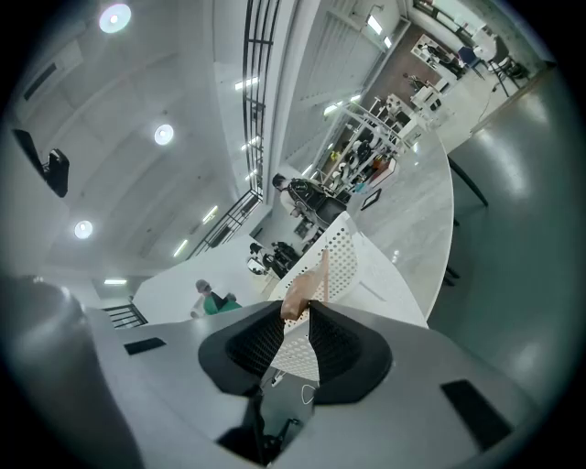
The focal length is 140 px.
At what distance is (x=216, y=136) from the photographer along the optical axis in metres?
3.506

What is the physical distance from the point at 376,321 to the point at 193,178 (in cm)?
562.5

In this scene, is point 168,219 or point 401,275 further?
point 168,219

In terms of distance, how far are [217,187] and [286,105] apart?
4480mm

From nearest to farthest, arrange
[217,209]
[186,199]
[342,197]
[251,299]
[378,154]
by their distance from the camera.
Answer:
[378,154] → [251,299] → [342,197] → [186,199] → [217,209]

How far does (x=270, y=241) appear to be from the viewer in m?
5.506

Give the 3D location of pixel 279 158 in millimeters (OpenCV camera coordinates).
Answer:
(-348, -1826, 3123)

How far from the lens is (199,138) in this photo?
3.102 metres

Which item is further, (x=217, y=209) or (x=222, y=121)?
(x=217, y=209)

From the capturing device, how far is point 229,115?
2980mm

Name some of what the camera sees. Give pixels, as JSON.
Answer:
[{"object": "hanger", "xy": [307, 280]}]

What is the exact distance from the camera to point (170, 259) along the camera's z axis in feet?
14.683

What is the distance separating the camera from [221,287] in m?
2.788

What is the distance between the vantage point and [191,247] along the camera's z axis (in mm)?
4766

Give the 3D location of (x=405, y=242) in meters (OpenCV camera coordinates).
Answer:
(0.327, 0.030, 0.338)

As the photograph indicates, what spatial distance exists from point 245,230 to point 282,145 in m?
3.333

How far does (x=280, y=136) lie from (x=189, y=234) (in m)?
5.142

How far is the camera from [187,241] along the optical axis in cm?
481.6
